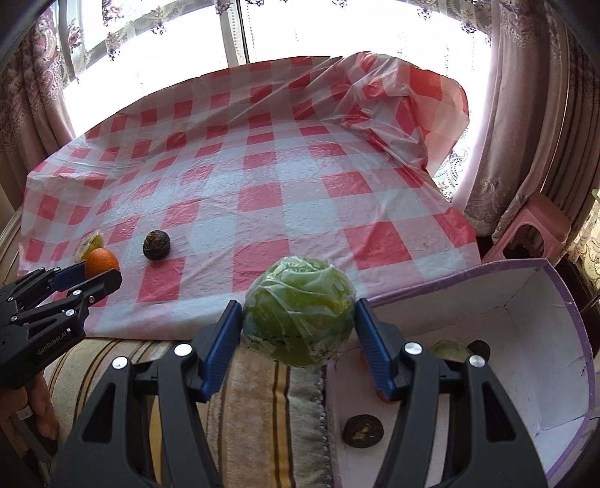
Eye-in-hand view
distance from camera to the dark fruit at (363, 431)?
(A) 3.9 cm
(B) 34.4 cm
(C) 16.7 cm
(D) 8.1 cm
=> (C) 16.7 cm
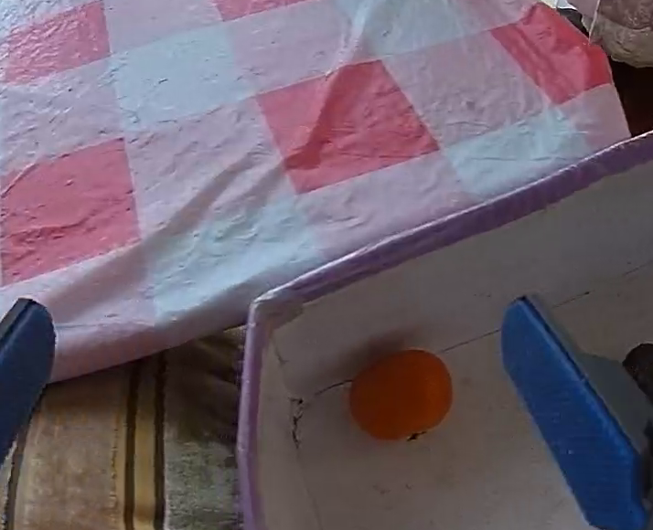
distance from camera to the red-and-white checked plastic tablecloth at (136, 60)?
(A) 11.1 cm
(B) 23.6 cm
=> (B) 23.6 cm
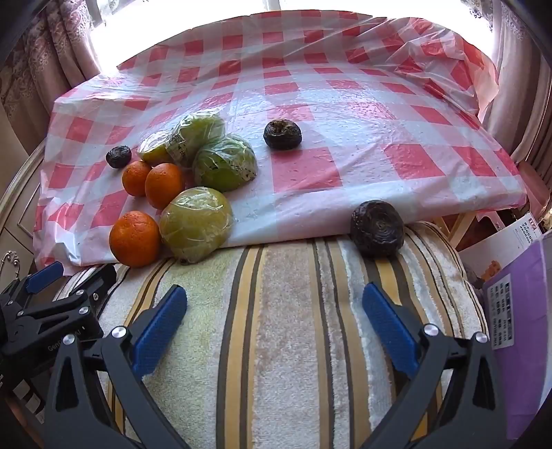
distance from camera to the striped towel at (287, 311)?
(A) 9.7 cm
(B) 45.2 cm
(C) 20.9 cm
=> (A) 9.7 cm
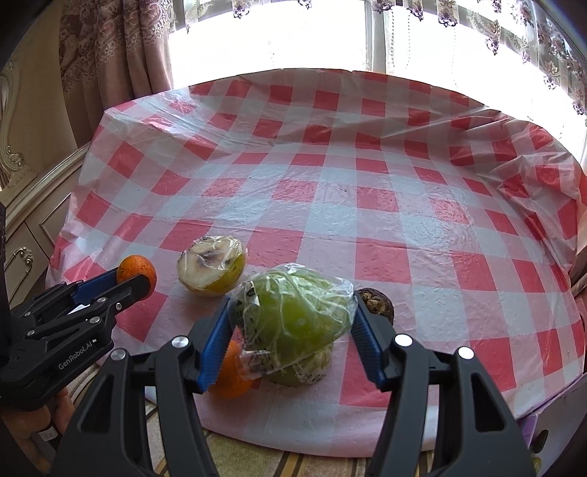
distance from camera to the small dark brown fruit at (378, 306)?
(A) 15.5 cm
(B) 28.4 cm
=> (A) 15.5 cm
